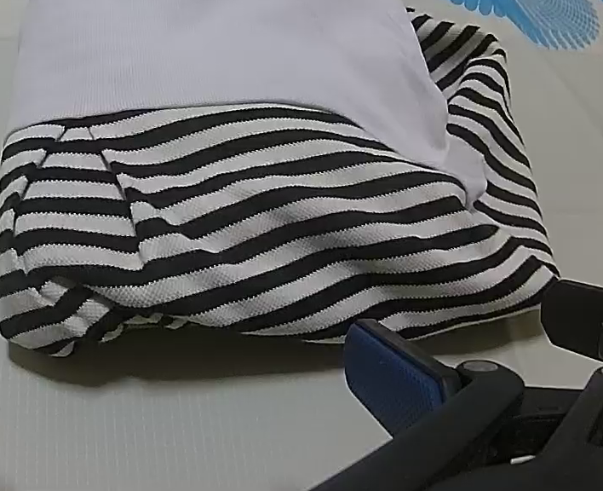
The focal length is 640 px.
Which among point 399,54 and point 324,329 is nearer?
point 324,329

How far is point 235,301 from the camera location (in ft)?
0.801

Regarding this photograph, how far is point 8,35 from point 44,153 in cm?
18.5

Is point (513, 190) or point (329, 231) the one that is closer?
point (329, 231)

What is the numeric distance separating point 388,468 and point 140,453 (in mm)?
194

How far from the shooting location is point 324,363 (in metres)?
0.294

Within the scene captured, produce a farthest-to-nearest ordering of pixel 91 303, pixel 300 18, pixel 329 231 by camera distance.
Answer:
pixel 300 18 → pixel 329 231 → pixel 91 303

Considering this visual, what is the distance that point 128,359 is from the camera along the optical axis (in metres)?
0.267

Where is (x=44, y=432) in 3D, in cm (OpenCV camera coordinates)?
(-10.1, 7.9, 23.7)

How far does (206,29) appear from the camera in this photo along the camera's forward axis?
30.7 cm

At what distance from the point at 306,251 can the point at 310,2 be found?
0.163m

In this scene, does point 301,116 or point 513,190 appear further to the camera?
point 513,190

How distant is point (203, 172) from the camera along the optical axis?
0.258 meters

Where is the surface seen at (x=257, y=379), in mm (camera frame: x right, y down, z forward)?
(-18, 60, 281)

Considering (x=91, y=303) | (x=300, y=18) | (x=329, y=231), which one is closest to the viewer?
(x=91, y=303)

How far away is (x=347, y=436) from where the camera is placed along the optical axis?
275 mm

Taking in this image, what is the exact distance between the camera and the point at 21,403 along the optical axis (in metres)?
0.241

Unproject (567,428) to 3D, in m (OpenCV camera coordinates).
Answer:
(0.039, 0.026, 0.083)

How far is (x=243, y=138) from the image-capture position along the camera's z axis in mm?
272

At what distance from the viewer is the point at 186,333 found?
0.927 ft

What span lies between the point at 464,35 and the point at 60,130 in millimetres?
283

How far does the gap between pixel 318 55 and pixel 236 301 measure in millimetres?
150

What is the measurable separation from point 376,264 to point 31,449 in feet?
0.533
